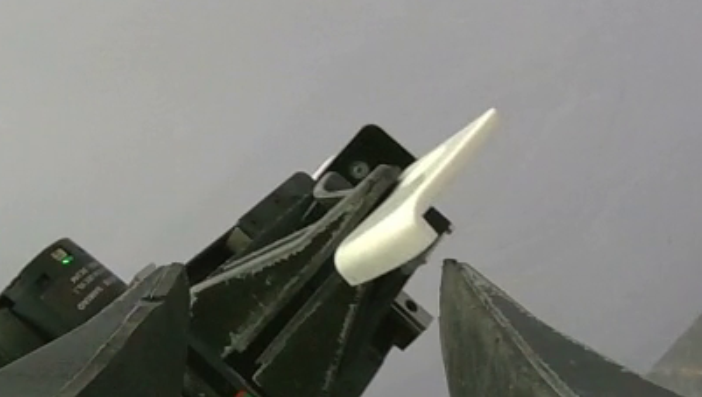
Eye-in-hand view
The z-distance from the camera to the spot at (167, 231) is 27.0 inches.
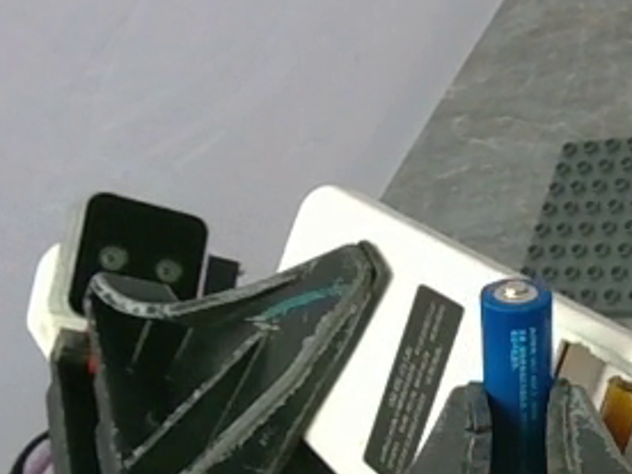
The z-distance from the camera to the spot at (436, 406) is 7.0 inches.
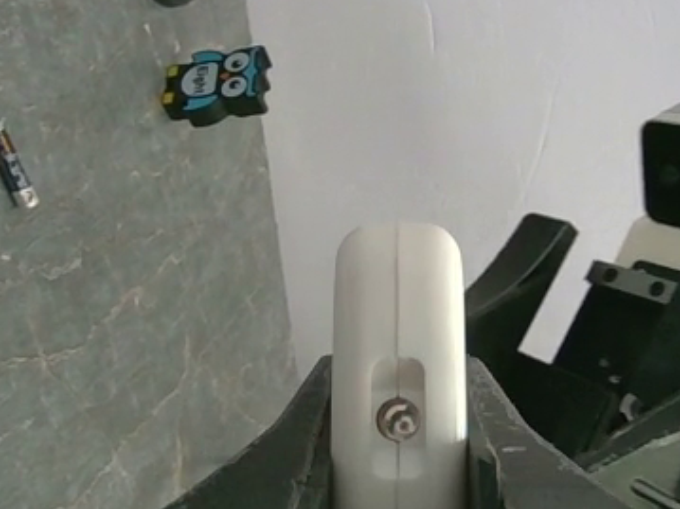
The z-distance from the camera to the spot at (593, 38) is 30.5 inches.
